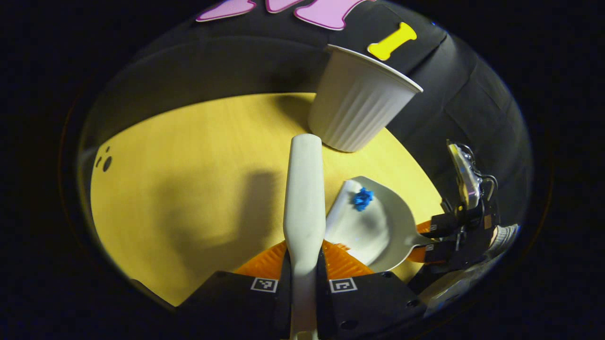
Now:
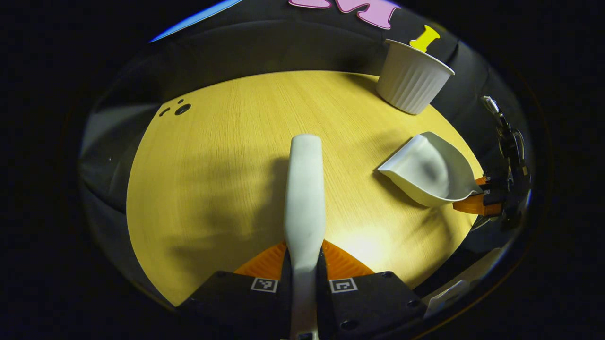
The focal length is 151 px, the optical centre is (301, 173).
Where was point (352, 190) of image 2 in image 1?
hidden
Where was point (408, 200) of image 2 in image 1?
hidden
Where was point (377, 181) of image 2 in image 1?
hidden
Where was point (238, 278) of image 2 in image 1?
on the gripper
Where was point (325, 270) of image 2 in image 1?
on the gripper
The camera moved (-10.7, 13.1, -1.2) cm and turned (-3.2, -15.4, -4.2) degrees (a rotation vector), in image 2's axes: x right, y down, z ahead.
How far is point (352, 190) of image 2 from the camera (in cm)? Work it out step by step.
Same point in image 1: hidden, so can't triangulate
Estimated depth ≈ 20.5 cm
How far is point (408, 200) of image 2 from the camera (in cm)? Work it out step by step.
Same point in image 1: hidden, so can't triangulate
Estimated depth ≈ 20.0 cm
